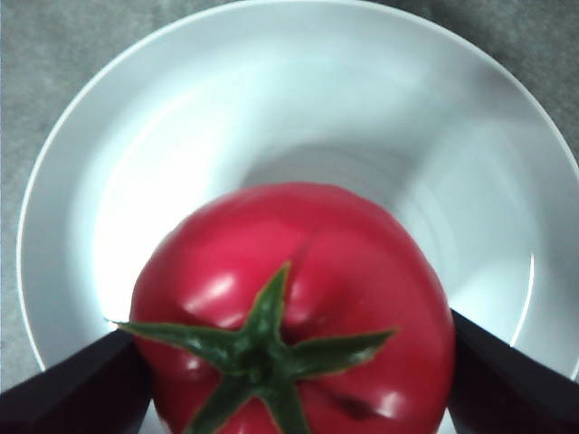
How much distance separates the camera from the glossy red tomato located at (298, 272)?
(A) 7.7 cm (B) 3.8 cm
(A)
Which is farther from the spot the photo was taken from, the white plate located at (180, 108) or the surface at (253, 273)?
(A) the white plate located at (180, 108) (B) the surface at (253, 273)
(A)
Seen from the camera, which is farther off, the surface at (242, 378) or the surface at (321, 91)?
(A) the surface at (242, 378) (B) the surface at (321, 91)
(B)
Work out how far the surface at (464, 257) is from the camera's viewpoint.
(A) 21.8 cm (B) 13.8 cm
(B)
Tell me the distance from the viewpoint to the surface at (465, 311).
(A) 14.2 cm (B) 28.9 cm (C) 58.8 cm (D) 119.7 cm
(A)
